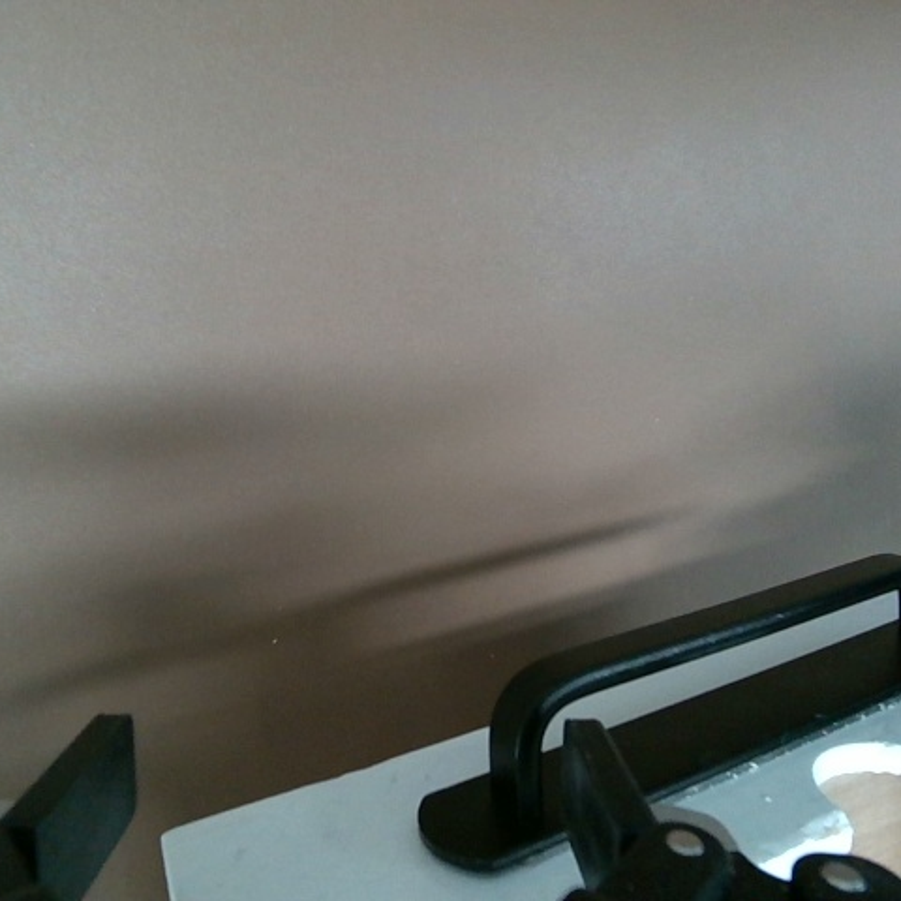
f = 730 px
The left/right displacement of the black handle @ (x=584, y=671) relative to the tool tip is 5.7 cm to the right.
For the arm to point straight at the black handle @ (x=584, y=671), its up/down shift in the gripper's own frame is 0.8 cm up.
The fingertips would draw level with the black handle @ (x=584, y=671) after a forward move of 1.7 cm.
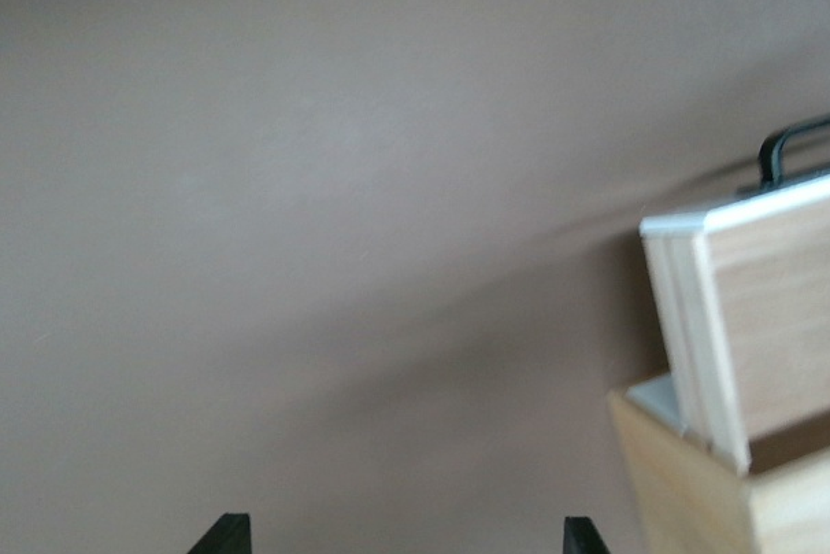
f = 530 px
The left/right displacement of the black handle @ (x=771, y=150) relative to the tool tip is 27.5 cm to the right.
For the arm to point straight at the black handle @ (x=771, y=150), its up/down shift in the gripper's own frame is 18.1 cm up.
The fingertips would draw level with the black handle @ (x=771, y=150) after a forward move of 27.8 cm.
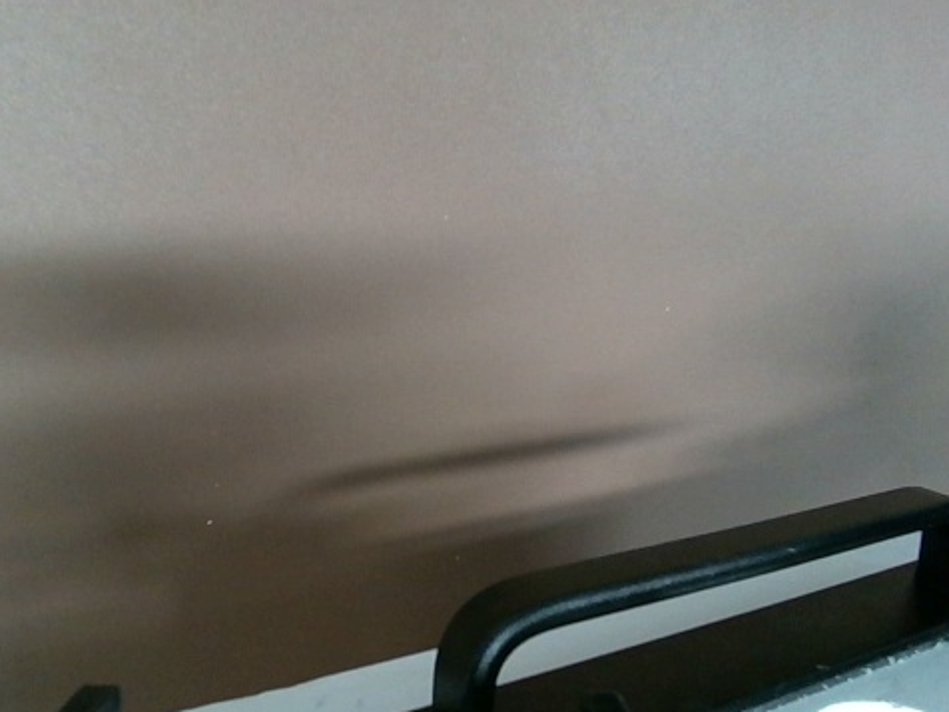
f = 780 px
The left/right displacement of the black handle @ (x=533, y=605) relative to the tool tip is 3.7 cm to the right.
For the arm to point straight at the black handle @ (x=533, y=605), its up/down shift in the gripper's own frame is 2.5 cm up.
